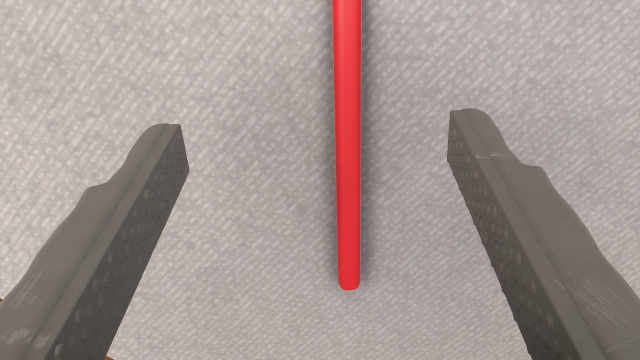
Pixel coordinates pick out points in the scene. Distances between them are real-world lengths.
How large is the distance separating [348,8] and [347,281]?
11.5 cm

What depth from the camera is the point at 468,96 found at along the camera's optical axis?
0.205 metres

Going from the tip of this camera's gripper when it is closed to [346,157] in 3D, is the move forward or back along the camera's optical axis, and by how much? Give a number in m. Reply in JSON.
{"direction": "forward", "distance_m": 0.038}

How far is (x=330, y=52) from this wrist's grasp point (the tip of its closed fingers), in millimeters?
45

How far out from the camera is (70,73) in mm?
200

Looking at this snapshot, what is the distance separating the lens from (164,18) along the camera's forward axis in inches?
7.50

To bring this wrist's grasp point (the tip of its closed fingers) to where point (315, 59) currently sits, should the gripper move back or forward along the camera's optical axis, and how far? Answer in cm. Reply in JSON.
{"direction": "forward", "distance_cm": 3.0}

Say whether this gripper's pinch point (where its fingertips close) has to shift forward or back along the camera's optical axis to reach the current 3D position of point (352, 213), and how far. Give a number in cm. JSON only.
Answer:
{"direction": "forward", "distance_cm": 5.1}

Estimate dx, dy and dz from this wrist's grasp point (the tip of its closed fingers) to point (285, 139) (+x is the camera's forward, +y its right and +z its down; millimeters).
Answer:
(46, -12, -4)

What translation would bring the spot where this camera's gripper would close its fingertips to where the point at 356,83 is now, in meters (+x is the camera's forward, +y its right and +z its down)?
(0.024, 0.014, -0.022)

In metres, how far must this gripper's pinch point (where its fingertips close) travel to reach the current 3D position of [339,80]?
0.034

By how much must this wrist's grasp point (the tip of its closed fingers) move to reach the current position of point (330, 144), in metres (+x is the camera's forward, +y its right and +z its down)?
(0.047, 0.005, -0.002)

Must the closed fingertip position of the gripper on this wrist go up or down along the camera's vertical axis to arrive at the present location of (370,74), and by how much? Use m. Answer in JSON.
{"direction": "up", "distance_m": 0.027}

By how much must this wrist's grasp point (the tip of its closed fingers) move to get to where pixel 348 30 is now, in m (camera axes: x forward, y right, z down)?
(0.015, 0.011, -0.038)

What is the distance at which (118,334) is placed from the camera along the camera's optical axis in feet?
0.869

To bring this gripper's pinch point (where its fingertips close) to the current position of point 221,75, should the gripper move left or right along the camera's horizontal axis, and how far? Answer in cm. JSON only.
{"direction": "left", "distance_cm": 3.5}

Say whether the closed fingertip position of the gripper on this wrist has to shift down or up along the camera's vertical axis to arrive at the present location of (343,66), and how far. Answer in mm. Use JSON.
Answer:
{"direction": "up", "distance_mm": 27}

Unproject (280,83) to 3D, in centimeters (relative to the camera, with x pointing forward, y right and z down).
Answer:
(20.2, -1.5, -3.6)
